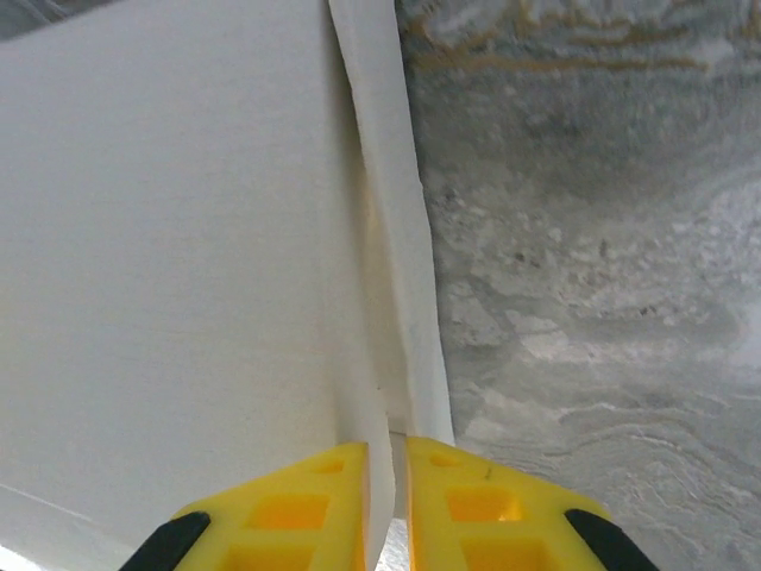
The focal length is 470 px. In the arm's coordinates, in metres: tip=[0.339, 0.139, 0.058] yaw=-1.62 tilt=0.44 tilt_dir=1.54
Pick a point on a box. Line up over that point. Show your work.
Box: at (167, 238)
Where the gripper would land: (456, 345)
Gap right in the picture ≈ -0.078 m
Gap up in the picture ≈ 0.029 m
Picture right, in the arm's axes = (cos(yaw), sin(yaw)) = (cos(-1.62), sin(-1.62)) = (-0.049, -0.999)
Picture up, in the arm's axes = (-sin(yaw), cos(yaw)) = (0.999, -0.049)
Move = gap right * picture right + gap up * picture up = -0.078 * (-0.049, -0.999) + 0.029 * (0.999, -0.049) = (0.033, 0.077) m
New position = tip + move = (0.339, 0.139) + (0.033, 0.077) = (0.372, 0.216) m
Distance to move = sqrt(0.033^2 + 0.077^2) = 0.084 m
Lined up already (within 0.02 m)? 0.084 >= 0.02, so no
